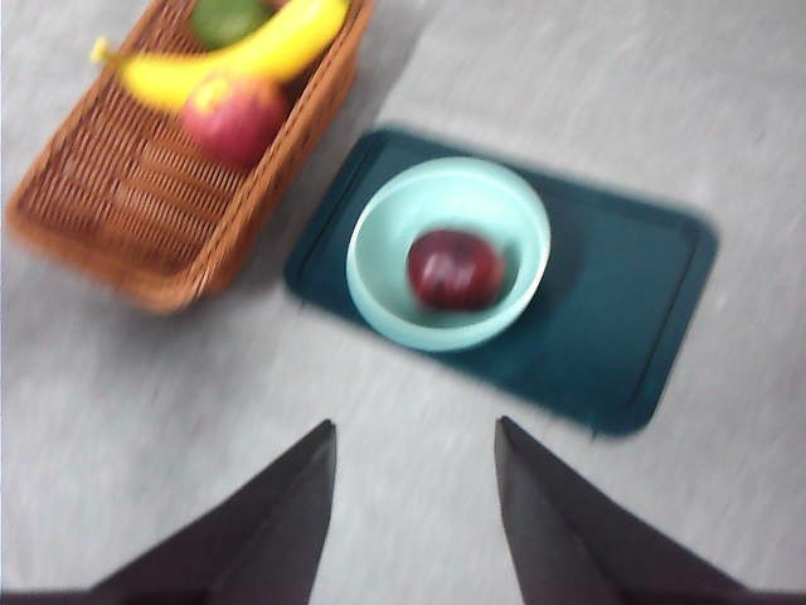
In the image, does the gripper appear to the left of the plum?
[A] No
[B] Yes

[B] Yes

is the teal bowl at (378, 284) right of the gripper?
[A] No
[B] Yes

[A] No

After the gripper moves 150mm in its pointing direction, are the fingertips beyond the point level with the plum?
[A] Yes
[B] No

[B] No

